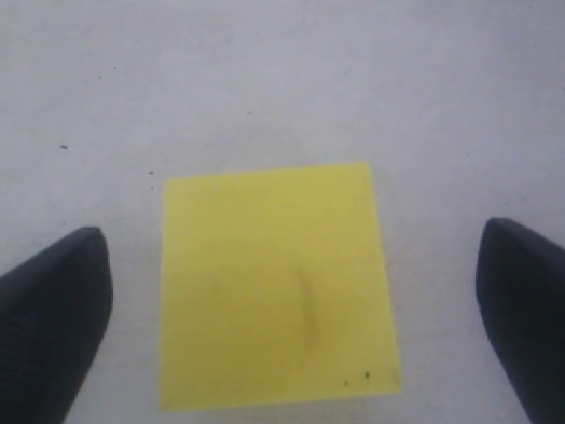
How wide does the paper measure? (in cm) Roughly is fine.
6
Quick one: depth of the paper? (in cm) Roughly is fine.
13
